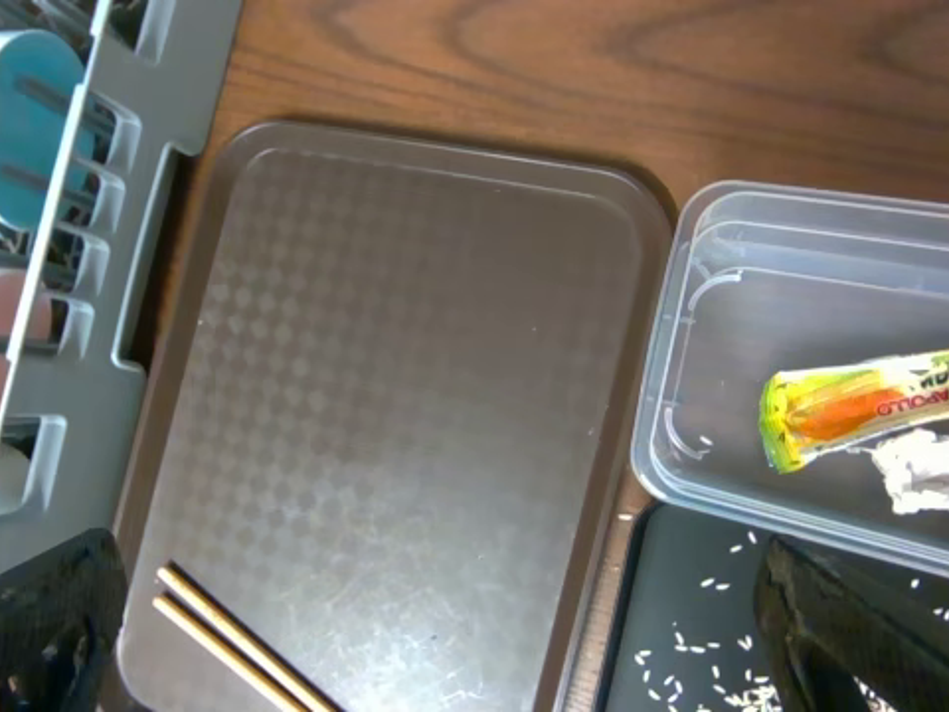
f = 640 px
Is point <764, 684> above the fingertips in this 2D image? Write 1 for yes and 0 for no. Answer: 0
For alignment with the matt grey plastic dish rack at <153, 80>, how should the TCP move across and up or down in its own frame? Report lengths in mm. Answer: 175 mm left, then 61 mm up
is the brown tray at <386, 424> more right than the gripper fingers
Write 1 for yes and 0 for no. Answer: 0
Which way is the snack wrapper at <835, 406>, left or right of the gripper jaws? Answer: right
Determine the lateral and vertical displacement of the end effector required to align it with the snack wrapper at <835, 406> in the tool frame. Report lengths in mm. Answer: 192 mm right, then 79 mm down
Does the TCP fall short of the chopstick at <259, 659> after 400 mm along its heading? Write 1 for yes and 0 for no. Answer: 0
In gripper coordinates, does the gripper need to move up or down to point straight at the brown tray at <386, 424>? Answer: down
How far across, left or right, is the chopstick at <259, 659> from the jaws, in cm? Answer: 10.9 cm left
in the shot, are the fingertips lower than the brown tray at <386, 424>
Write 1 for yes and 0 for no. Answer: 1
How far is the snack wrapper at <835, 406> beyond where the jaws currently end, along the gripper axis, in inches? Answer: ~7.7 in
